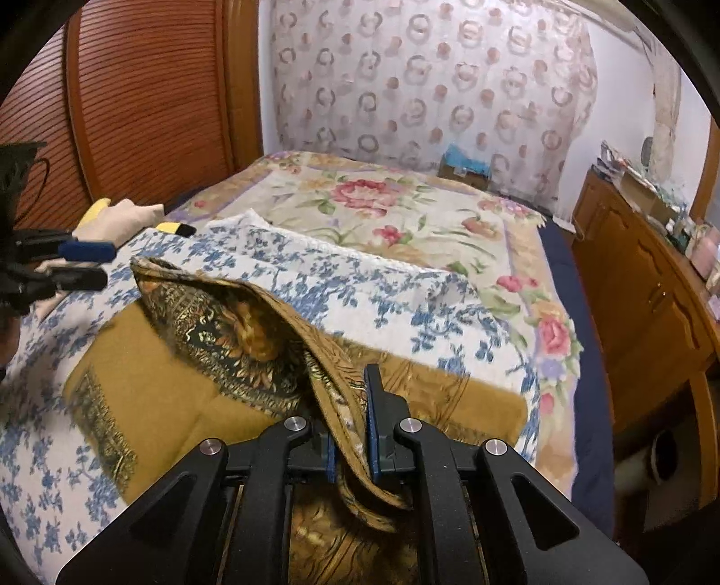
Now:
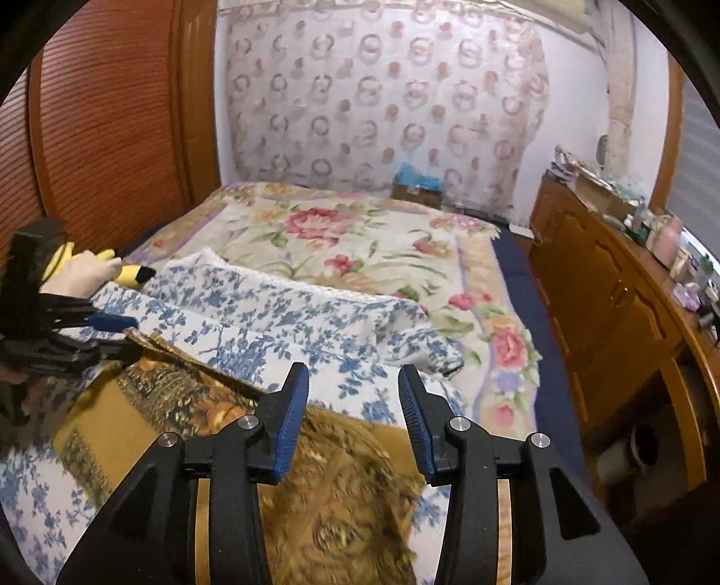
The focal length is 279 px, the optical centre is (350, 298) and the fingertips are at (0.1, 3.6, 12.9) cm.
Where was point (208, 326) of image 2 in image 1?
[261, 268]
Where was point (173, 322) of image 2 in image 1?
[219, 264]
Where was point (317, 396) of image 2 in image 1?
[387, 347]
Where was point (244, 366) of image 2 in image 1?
[303, 311]
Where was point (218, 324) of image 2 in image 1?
[272, 267]
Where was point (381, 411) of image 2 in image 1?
[457, 369]
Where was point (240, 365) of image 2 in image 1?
[299, 309]
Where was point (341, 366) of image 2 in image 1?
[414, 318]
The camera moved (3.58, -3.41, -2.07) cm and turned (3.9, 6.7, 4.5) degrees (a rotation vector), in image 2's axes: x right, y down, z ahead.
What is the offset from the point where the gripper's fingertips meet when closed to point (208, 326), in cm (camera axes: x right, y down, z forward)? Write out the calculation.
Same point in image 1: (261, 268)
Lens distortion: too large to triangulate
Depth: about 28.0 cm
Right of the camera: about -15.7 cm
Down from the camera: about 3.1 cm
From the fingertips = (right, down, depth) - fingertips = (-15.7, 3.1, 28.0) - (0.1, 3.6, 12.9) = (-15.8, -0.5, 15.1) cm
If I closed now, would that point be between the fingertips? no
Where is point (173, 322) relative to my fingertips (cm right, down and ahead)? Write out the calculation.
Same point in image 1: (219, 264)
Lens distortion: too large to triangulate
Depth: about 27.7 cm
Right of the camera: about -20.7 cm
Down from the camera: about 2.9 cm
From the fingertips = (right, down, depth) - fingertips = (-20.7, 2.9, 27.7) - (0.1, 3.6, 12.9) = (-20.8, -0.7, 14.8) cm
If I closed now, would that point be between the fingertips? no
